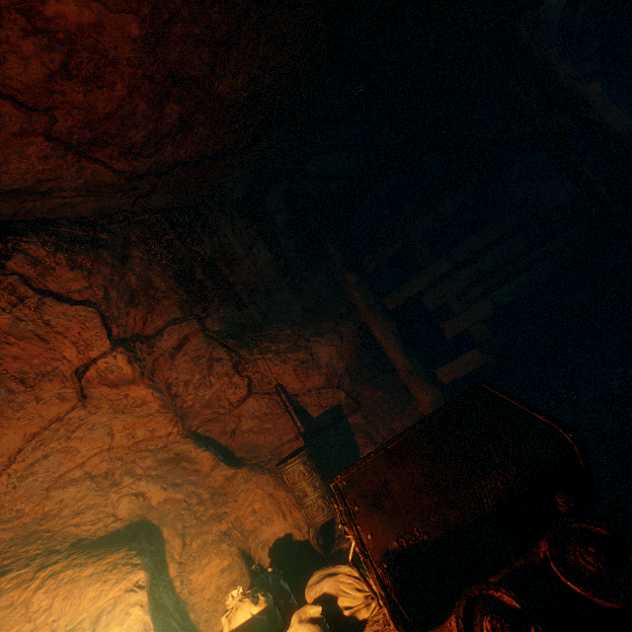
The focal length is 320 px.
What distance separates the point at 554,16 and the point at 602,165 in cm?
236

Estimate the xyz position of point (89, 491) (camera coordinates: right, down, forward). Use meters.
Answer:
(-2.93, 2.27, 4.09)

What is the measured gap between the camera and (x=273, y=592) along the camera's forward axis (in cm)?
316

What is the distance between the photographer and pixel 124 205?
13.8 feet

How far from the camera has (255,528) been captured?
4.34 m

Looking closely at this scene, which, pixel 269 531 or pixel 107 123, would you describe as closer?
pixel 107 123

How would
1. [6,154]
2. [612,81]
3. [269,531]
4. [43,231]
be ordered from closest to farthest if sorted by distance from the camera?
1. [6,154]
2. [43,231]
3. [269,531]
4. [612,81]

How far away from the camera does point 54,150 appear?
3.10 meters

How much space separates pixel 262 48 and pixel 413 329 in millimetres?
5032

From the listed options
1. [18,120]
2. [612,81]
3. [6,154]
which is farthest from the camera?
[612,81]

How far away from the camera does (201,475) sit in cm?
488

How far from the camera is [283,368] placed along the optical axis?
5.30 meters

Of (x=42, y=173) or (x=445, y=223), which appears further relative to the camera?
(x=445, y=223)

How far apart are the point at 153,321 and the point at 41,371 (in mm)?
1451

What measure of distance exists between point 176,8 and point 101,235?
8.83ft

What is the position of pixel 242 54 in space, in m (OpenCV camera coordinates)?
(-0.72, -2.56, 3.10)

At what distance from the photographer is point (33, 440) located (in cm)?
390

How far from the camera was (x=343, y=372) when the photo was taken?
5578mm

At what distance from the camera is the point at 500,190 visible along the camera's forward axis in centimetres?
543

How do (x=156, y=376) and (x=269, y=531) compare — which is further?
(x=156, y=376)

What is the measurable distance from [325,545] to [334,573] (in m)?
1.36

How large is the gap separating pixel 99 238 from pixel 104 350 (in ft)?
4.72

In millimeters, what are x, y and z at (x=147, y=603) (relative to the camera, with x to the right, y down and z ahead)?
(-1507, 2576, 2828)
